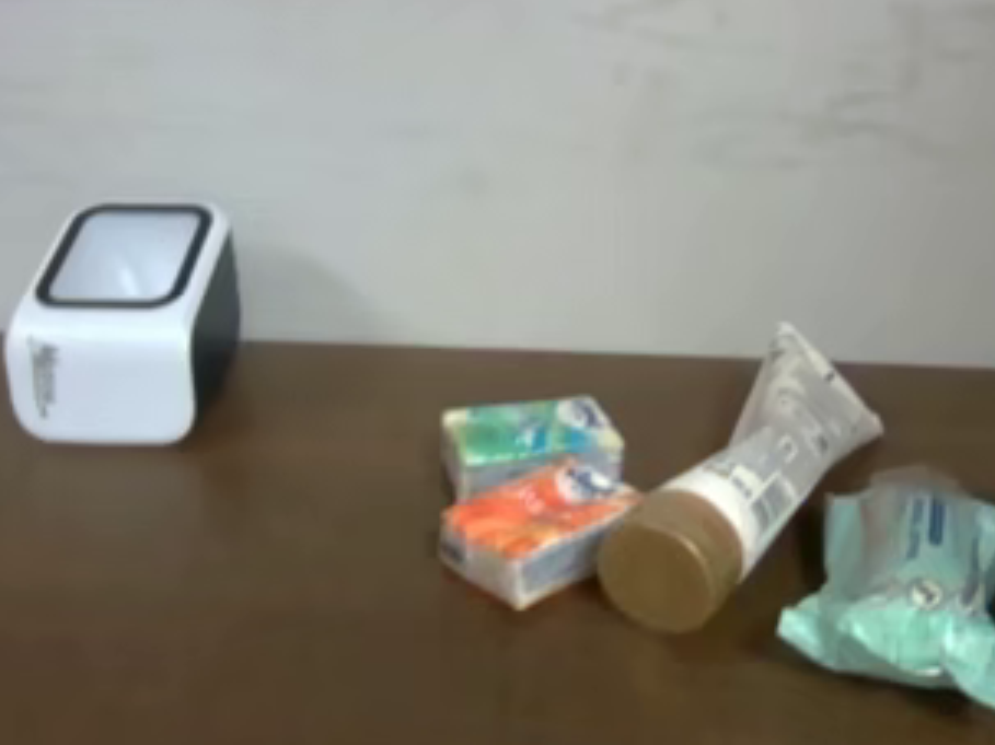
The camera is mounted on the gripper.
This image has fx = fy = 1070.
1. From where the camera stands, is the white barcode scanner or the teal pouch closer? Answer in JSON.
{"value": "teal pouch"}
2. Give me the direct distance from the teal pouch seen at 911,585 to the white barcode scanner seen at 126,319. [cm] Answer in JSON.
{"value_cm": 36.9}
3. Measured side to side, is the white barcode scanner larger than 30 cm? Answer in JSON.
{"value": false}
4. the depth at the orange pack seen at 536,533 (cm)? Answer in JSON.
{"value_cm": 41.5}
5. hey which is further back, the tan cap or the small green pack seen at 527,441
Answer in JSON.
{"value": "small green pack"}
